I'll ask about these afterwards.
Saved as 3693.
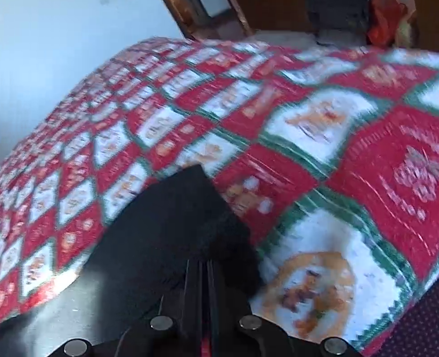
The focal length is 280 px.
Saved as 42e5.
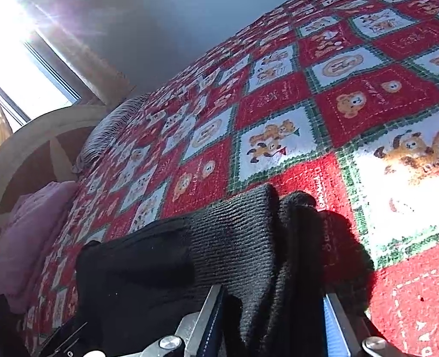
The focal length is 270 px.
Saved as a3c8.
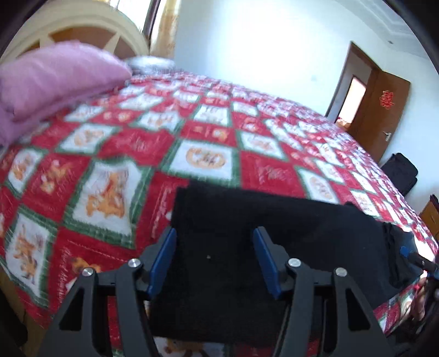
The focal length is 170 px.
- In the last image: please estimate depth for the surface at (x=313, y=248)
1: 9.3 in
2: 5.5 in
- 2
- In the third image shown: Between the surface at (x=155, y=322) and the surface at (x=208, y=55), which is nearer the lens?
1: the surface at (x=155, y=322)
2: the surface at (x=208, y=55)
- 1
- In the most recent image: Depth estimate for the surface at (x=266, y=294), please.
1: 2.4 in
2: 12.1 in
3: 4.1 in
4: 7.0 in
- 3
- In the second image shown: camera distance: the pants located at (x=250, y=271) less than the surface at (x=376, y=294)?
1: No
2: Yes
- 1
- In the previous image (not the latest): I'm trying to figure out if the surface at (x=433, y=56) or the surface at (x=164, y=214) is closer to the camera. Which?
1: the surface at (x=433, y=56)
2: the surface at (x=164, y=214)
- 1
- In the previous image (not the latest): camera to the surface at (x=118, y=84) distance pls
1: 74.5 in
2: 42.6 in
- 1
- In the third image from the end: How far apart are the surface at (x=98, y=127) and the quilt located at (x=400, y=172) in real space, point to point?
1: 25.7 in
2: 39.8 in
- 1
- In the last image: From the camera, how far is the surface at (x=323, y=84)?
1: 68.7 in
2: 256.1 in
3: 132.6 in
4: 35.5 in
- 1
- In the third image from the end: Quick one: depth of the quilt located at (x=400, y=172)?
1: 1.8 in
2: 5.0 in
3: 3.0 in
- 2
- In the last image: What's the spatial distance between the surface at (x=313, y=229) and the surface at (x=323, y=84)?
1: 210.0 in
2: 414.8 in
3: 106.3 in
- 3
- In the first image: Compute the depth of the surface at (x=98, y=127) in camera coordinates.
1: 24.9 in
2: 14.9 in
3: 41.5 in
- 1
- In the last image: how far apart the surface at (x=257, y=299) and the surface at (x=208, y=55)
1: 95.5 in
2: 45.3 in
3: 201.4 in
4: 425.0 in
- 1
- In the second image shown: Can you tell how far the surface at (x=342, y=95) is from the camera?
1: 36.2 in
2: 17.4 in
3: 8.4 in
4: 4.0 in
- 3
